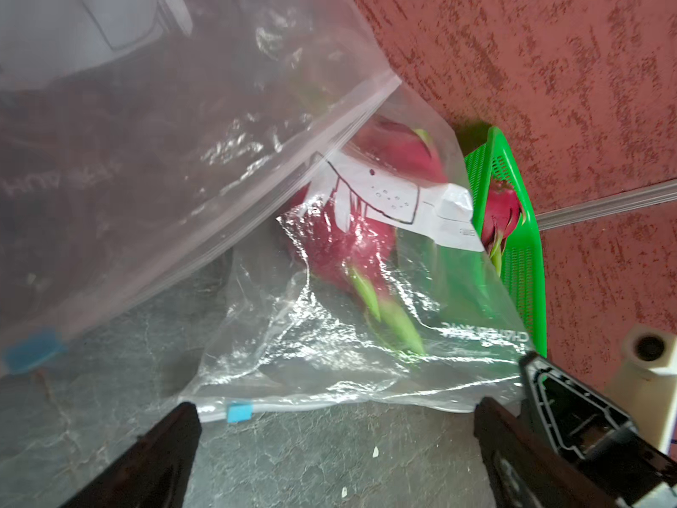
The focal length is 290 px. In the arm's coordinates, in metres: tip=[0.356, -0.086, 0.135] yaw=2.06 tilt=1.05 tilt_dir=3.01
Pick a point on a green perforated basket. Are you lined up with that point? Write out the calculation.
Green perforated basket: pixel (490, 163)
Where the gripper would land if lowered vertically: (197, 386)
Gap right in the picture ≈ 0.328 m
Gap up in the picture ≈ 0.259 m
Picture right, in the arm's axes = (cos(yaw), sin(yaw)) = (cos(2.06), sin(2.06)) = (-0.470, 0.883)
Picture up, in the arm's axes = (-sin(yaw), cos(yaw)) = (-0.883, -0.470)
Move = gap right × picture right + gap up × picture up = 0.328 × (-0.470, 0.883) + 0.259 × (-0.883, -0.470) = (-0.383, 0.168) m
New position = tip + move = (0.356, -0.086) + (-0.383, 0.168) = (-0.027, 0.082) m
Length of the move = √((-0.383)² + 0.168²) = 0.418 m
Lined up (within 0.02 m)? 0.418 ≥ 0.02, so no
